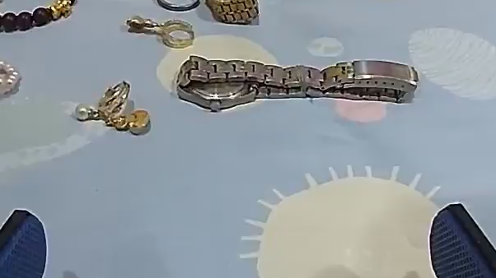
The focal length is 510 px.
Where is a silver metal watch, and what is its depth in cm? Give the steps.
Pixel: (211, 84)
Endpoints: (177, 82), (416, 88)
Size in the image = √((416 − 177)² + (88 − 82)²) = 239 px
True size ≈ 9.1 cm
Distance from the camera = focal length × true size ÷ size in the image = 510 × 9.1 ÷ 239 = 19.4 cm
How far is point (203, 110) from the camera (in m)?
0.186
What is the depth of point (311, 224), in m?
0.151
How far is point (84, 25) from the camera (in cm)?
22.4
